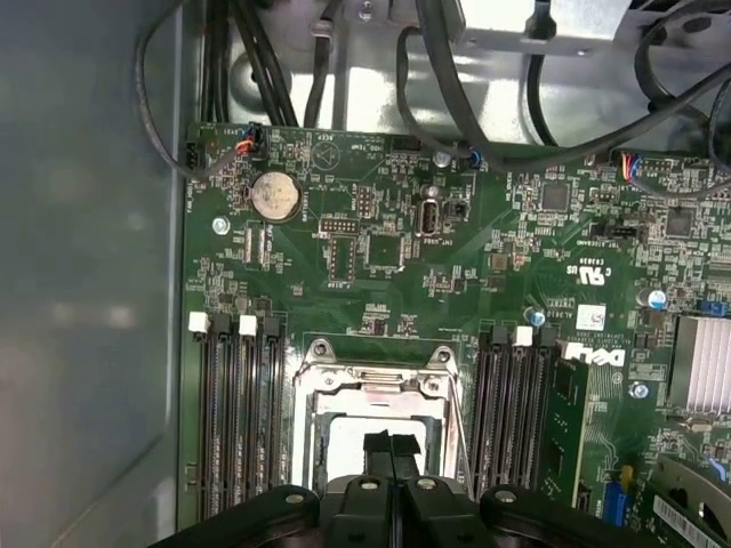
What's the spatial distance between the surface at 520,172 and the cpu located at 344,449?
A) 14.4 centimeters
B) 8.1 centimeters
A
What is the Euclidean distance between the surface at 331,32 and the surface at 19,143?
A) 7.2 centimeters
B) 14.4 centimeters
B
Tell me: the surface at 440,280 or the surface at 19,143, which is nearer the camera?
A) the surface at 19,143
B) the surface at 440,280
A
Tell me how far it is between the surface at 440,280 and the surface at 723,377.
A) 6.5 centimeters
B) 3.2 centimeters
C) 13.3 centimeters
C
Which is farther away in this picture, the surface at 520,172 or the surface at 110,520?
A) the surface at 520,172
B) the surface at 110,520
A
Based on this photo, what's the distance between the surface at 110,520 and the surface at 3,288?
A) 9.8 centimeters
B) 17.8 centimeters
A
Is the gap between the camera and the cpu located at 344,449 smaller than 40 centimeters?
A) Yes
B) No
A
